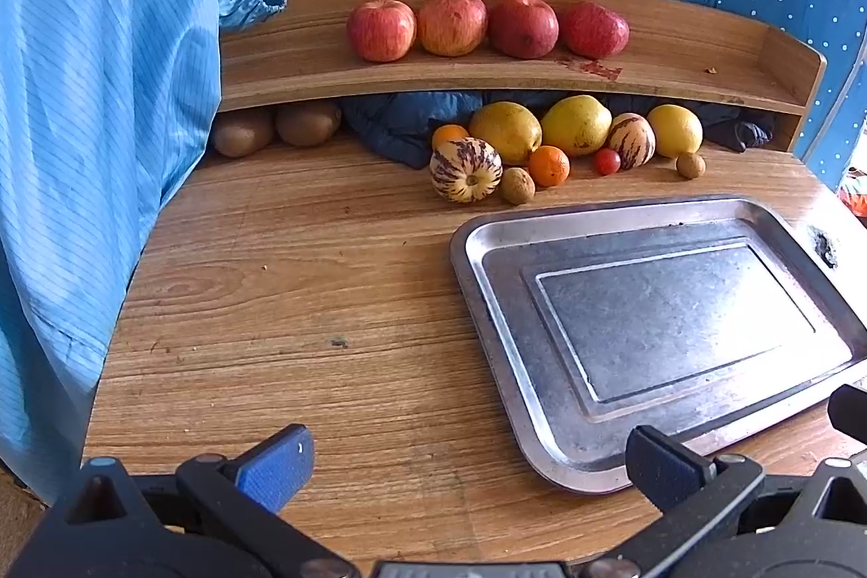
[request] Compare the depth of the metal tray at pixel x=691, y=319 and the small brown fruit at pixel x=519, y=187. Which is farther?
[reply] small brown fruit
